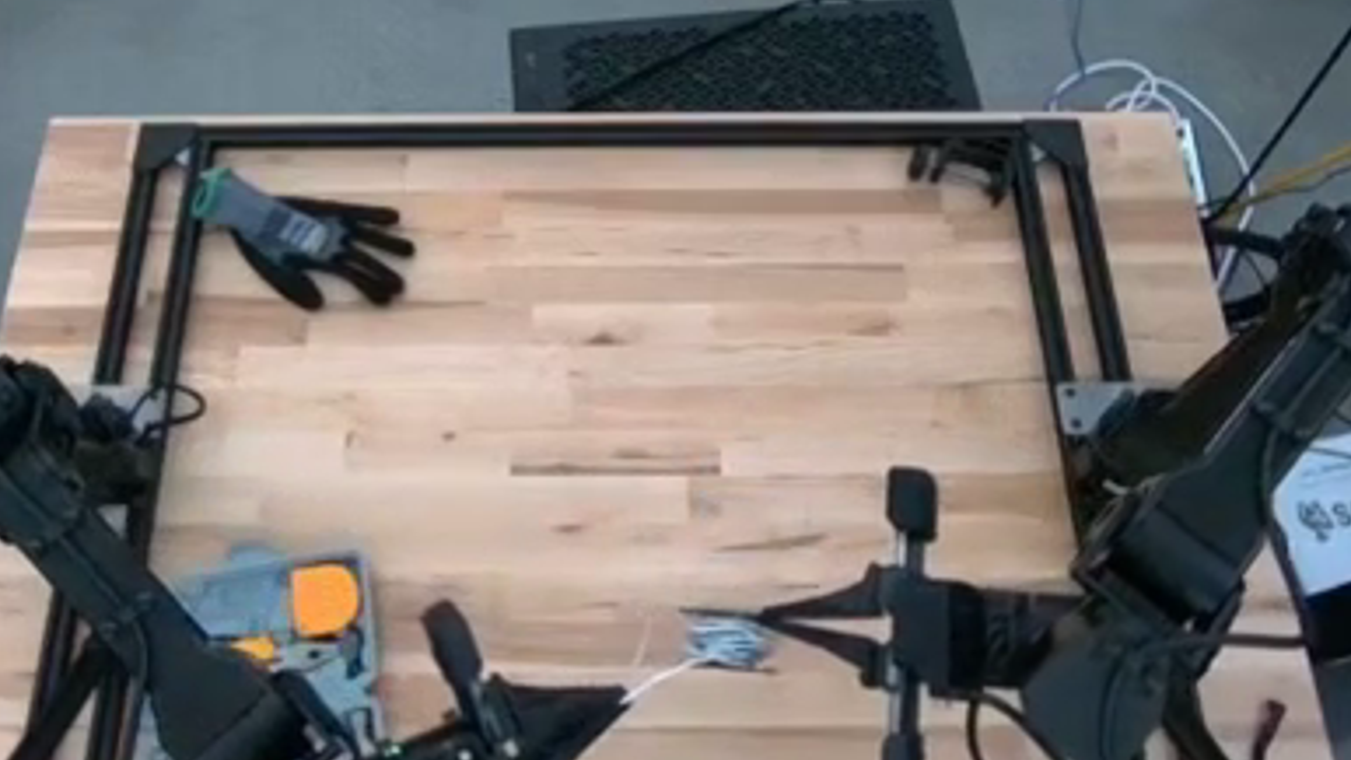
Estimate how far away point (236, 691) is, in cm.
60.2
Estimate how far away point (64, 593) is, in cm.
60.1
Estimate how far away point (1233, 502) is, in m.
0.604
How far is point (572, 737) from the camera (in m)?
0.650
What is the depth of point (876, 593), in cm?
65.5
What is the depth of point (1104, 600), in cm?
58.8
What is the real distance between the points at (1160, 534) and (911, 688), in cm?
16.3
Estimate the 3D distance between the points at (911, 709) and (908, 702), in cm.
0.4
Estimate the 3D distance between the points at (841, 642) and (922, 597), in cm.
8.5
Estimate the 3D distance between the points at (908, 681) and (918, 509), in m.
0.099
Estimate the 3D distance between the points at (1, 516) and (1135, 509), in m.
0.620
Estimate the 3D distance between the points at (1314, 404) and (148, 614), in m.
0.652
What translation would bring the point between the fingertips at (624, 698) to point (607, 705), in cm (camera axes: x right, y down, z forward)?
-1.1, 0.0, -1.1
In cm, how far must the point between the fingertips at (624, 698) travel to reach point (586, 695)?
2.4
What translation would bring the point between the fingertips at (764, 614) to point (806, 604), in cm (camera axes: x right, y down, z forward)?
2.3, -1.1, -1.5
